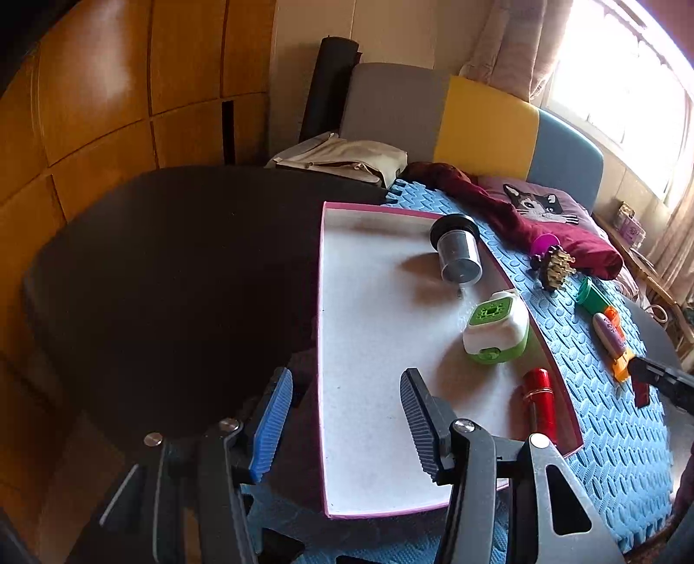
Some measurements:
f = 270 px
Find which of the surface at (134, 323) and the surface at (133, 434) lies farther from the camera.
surface at (134, 323)
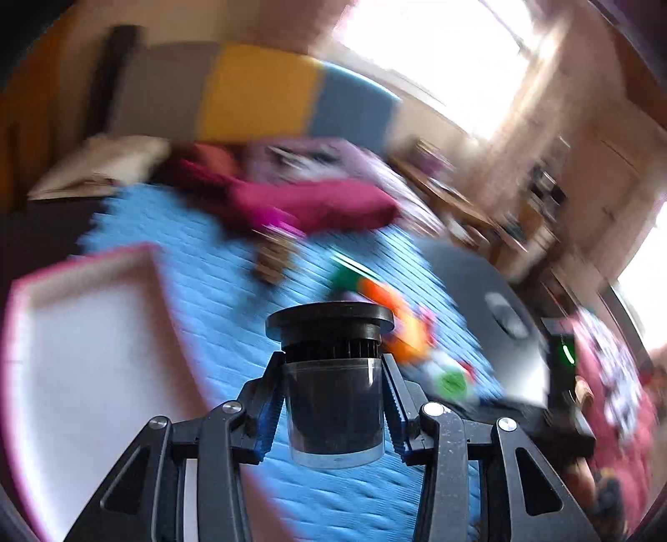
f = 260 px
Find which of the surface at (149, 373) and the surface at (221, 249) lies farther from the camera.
surface at (221, 249)
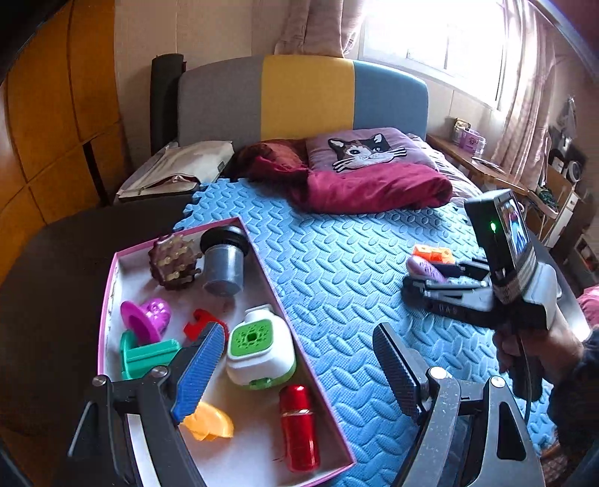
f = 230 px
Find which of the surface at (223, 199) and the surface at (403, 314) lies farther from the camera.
surface at (223, 199)
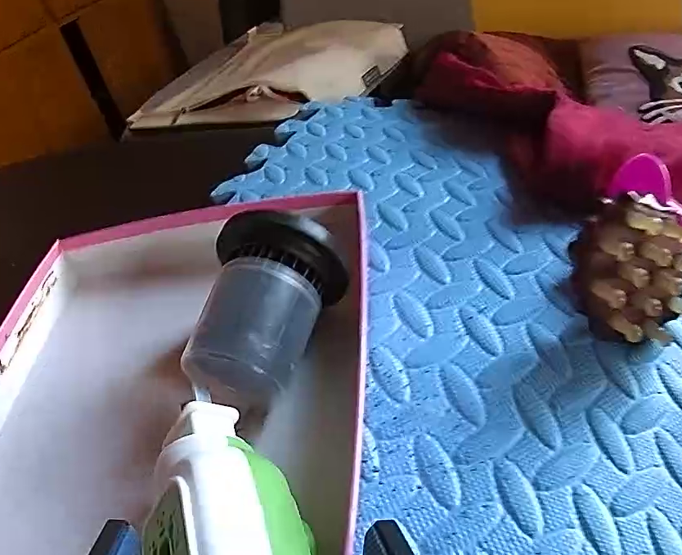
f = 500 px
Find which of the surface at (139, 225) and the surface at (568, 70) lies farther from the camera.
surface at (568, 70)
